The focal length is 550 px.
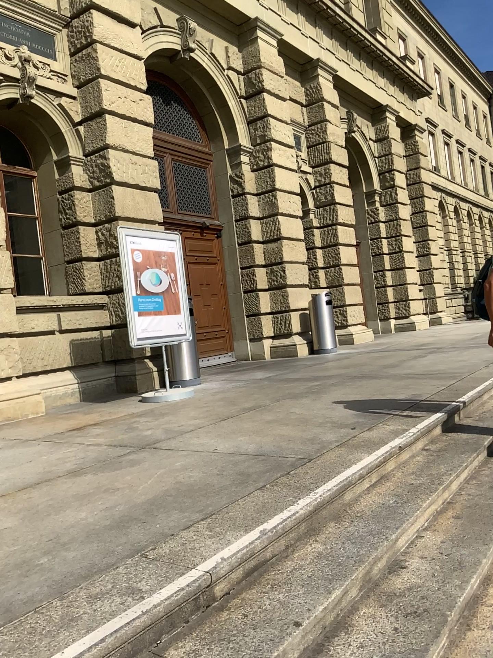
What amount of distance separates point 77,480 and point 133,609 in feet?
5.57

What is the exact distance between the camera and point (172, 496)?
2686 mm

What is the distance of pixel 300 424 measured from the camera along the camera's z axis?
3.99m

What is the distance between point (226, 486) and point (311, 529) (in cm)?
50

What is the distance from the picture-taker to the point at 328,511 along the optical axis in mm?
2656

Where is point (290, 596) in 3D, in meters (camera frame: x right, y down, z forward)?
(0.16, 0.95, 1.90)

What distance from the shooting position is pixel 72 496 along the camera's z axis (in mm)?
2906

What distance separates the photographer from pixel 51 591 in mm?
1810

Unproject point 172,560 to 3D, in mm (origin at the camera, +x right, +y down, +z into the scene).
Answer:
(-263, 856, 1972)

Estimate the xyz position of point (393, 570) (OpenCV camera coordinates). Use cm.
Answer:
(62, 104, 229)

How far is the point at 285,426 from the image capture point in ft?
12.9

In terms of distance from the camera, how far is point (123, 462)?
11.3 feet

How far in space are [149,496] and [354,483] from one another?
109 cm

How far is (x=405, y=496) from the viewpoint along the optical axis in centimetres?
279

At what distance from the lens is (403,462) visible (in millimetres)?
3324
